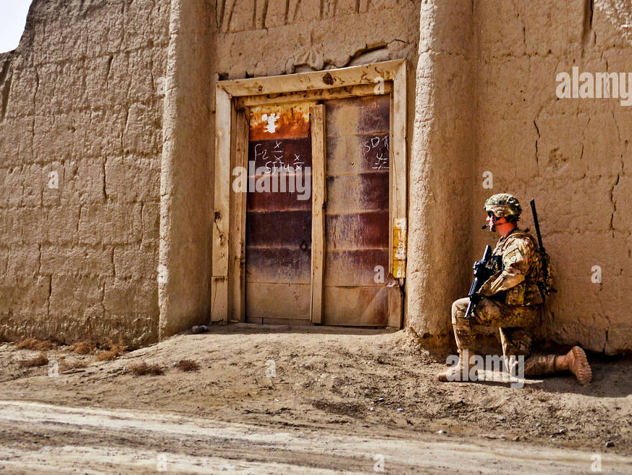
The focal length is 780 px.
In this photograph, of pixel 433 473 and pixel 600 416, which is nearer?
pixel 433 473

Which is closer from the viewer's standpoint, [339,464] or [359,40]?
[339,464]

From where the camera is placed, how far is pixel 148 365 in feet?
21.2

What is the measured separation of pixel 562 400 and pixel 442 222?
1.58m

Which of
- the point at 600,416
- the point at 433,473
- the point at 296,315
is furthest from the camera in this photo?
the point at 296,315

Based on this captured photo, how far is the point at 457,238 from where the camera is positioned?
20.1 feet

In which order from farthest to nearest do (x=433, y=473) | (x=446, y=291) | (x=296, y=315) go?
(x=296, y=315), (x=446, y=291), (x=433, y=473)

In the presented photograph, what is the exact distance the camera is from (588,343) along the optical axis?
575cm

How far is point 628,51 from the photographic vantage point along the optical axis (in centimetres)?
578

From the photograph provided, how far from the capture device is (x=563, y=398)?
17.2 feet

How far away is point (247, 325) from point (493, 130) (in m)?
2.82

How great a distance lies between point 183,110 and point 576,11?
3.48 meters

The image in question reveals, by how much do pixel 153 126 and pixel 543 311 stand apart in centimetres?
396

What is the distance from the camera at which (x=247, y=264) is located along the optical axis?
746 cm

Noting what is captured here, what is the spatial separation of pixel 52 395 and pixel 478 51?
4.30m

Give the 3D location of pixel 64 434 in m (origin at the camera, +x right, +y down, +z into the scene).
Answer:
(-1.39, 1.09, 4.30)

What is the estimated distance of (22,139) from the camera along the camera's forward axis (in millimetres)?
8212

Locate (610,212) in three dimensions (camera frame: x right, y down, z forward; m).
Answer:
(2.11, -0.18, 5.75)

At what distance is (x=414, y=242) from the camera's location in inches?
245

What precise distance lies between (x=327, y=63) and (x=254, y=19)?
93 cm

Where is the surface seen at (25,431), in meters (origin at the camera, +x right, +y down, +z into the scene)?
(-1.64, 1.09, 4.36)

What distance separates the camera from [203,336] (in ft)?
22.8

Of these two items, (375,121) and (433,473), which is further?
(375,121)
